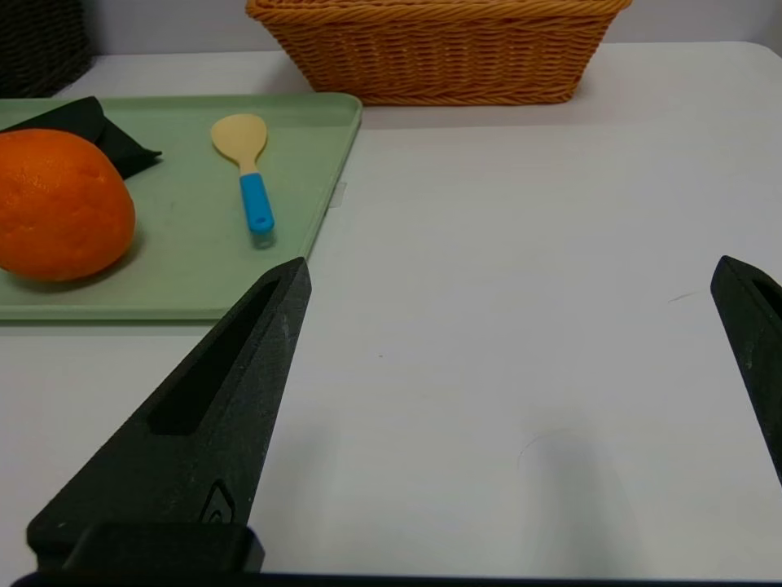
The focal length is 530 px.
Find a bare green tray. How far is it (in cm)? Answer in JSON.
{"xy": [193, 263], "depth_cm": 30.0}
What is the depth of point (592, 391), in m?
0.230
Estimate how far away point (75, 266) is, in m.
0.268
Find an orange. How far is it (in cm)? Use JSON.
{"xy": [37, 188], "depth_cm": 24.5}
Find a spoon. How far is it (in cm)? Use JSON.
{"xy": [240, 129], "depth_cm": 40.5}
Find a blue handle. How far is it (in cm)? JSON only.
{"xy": [254, 194], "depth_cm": 32.2}
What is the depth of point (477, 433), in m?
0.217
